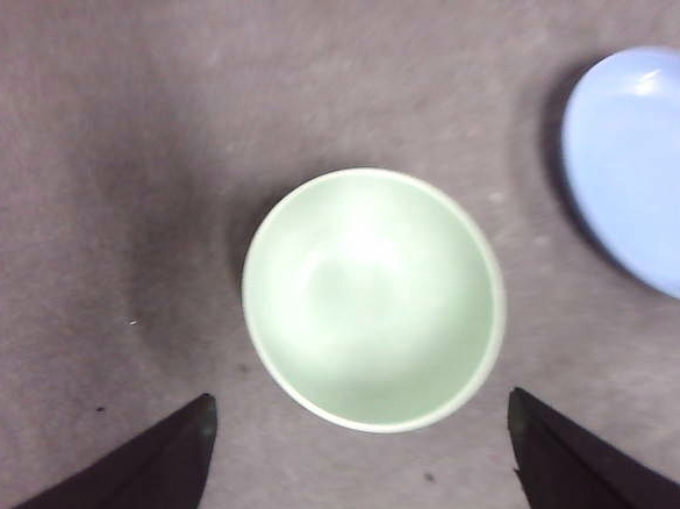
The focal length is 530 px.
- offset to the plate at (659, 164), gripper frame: right: 8.8 in, up: 0.5 in, forward: 11.9 in
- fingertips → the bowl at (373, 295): 7.9 in
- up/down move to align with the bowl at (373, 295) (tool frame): down: 2.0 in
